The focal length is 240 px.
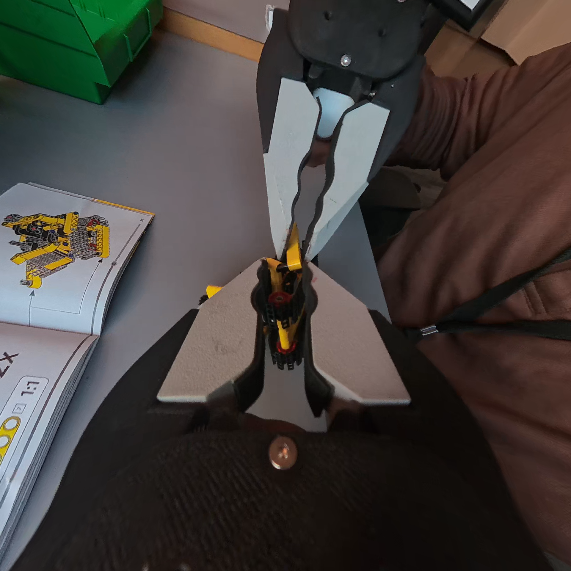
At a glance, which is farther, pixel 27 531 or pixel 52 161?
pixel 52 161

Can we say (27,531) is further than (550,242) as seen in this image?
No

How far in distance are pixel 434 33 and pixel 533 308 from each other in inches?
43.94

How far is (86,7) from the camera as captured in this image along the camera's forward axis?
0.324 metres

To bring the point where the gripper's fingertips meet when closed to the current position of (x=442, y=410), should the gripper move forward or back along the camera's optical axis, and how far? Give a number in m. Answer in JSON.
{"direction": "back", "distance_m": 0.091}

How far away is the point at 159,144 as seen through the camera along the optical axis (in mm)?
266

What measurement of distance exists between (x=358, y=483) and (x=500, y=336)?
0.699 feet

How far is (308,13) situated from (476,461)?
0.650 feet

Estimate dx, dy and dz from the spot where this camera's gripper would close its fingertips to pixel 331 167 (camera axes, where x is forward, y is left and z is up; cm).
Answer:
(-0.7, -2.8, 5.7)

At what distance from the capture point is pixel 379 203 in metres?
0.414

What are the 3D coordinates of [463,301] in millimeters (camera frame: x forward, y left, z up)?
(227, -168, -15)

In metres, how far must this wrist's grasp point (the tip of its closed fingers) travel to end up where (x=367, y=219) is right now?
0.384

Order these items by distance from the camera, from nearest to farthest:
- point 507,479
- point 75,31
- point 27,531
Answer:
point 27,531 < point 507,479 < point 75,31

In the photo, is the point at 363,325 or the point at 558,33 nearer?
the point at 363,325

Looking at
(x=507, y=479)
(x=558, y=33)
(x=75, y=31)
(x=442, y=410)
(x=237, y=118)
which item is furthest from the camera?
(x=558, y=33)

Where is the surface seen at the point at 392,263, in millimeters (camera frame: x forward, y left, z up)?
(304, -136, 28)

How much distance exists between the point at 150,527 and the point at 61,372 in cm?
15.5

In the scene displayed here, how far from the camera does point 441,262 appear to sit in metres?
0.250

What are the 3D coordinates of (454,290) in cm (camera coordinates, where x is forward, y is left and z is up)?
(23.4, -16.5, -0.5)

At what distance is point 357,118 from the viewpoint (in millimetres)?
138

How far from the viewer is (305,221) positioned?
28.1cm

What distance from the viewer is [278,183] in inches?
5.63

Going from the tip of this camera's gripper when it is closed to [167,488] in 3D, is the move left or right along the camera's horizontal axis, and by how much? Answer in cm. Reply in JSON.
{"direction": "left", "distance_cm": 2.2}

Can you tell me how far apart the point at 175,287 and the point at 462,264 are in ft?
0.870

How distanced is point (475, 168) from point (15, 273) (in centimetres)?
41.9

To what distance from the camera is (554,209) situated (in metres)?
0.183

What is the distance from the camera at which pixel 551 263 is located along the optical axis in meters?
0.173
